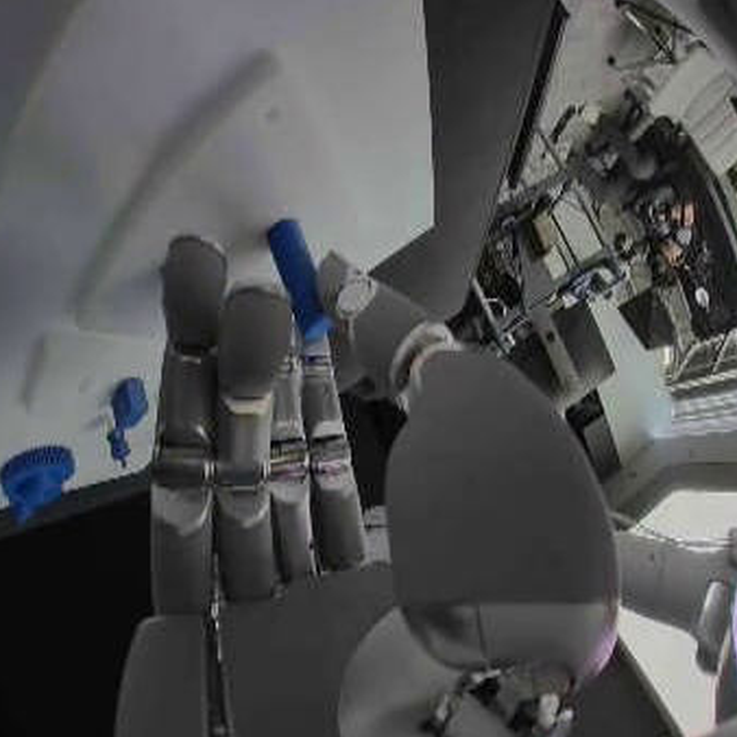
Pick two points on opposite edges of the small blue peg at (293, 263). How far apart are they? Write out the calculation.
Real span ~ 4.5 cm
Opposite edges: (279, 220), (318, 336)
Apparent span = sqrt((318 - 279)**2 + (336 - 220)**2) = 122 px
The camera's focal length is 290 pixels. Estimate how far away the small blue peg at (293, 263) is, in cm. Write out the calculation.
Depth = focal length * real span / apparent span = 290 * 4.5 / 122 = 10.7 cm
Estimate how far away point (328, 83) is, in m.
0.076
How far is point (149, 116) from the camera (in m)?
0.053
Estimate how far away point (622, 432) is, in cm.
259.5
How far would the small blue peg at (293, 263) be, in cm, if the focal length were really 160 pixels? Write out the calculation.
Depth = focal length * real span / apparent span = 160 * 4.5 / 122 = 5.9 cm
